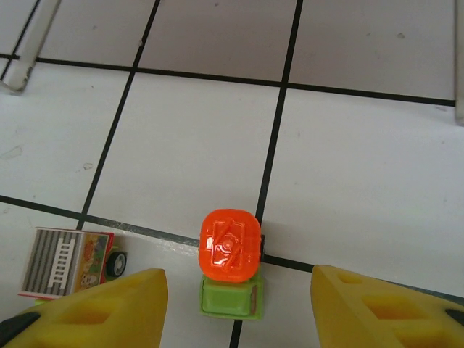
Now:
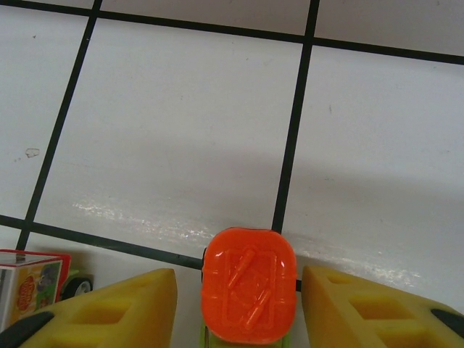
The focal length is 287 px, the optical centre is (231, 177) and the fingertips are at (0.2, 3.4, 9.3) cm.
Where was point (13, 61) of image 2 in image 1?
[77, 103]
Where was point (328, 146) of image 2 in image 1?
[297, 159]
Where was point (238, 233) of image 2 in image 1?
[222, 211]
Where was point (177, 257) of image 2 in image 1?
[185, 238]
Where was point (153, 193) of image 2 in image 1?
[170, 194]
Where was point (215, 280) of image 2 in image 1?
[207, 240]
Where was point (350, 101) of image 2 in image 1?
[314, 128]
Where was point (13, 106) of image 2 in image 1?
[76, 134]
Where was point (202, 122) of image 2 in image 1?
[207, 144]
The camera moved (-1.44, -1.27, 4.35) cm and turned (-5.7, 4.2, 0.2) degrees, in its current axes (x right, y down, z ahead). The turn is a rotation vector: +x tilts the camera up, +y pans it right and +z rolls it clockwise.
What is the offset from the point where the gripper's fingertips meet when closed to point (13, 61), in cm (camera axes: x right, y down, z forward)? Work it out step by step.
In image 1: (77, 103)
Lens distortion: small
With the camera's turn undone = (77, 103) rotated by (5.7, -4.2, -0.2) degrees = (43, 68)
Shift in x = 43 - 13 = 30 px
Pixels from centre = 43 - 231 = -188 px
Depth = (focal length * move right - pixels from centre * move ahead) / shift = (287 * (-1.44) - (-188) * 4.35) / 30 = (-413.28 - (-817.8)) / 30 = 404.52 / 30 = 13.5 cm
Right of the camera ≈ -10.4 cm
Down from the camera ≈ -5.5 cm
From the fingertips = (right, down, depth) - fingertips = (-10.4, -5.5, 13.5) - (0.2, 3.4, 9.3) = (-10.6, -8.9, 4.2) cm
Between the fingers? no
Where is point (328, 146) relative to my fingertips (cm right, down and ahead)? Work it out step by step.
In image 1: (297, 159)
Lens distortion: small
With the camera's turn undone = (297, 159) rotated by (5.7, -4.2, -0.2) degrees = (276, 130)
Shift in x = 276 - 328 = -52 px
Pixels from centre = 276 - 231 = 45 px
Depth = (focal length * move right - pixels from centre * move ahead) / shift = (287 * (-1.44) - 45 * 4.35) / (-52) = (-413.28 - 195.75) / (-52) = -609.03 / (-52) = 11.7 cm
Right of the camera = (x - centre x) * depth / focal length = (328 - 231) * 11.7 / 287 = 4.0 cm
Down from the camera = (y - centre y) * depth / focal length = (146 - 177) * 11.7 / 287 = -1.3 cm
From the fingertips = (right, down, depth) - fingertips = (4.0, -1.3, 11.7) - (0.2, 3.4, 9.3) = (3.8, -4.7, 2.4) cm
Between the fingers? no
